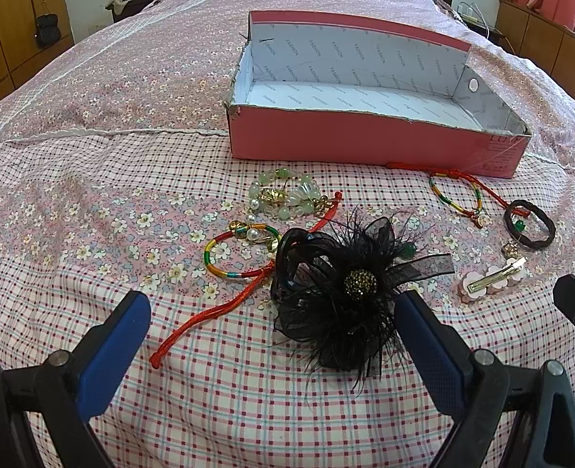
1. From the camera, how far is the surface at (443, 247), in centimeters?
17.4 centimeters
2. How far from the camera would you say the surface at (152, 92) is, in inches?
11.2 inches
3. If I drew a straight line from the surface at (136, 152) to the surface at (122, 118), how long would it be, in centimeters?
7.4 centimeters
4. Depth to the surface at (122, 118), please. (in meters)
0.256 meters
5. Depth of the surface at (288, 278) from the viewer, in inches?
5.1 inches
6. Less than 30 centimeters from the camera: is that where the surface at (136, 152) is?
yes
